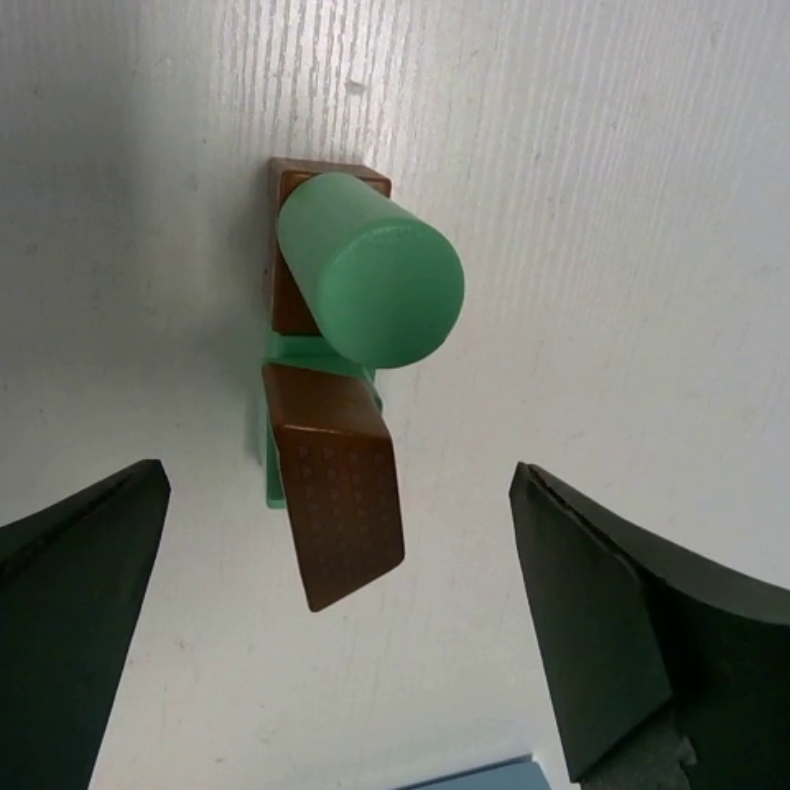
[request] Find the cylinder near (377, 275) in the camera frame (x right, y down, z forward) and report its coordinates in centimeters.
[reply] 0.2, -2.3, 11.7
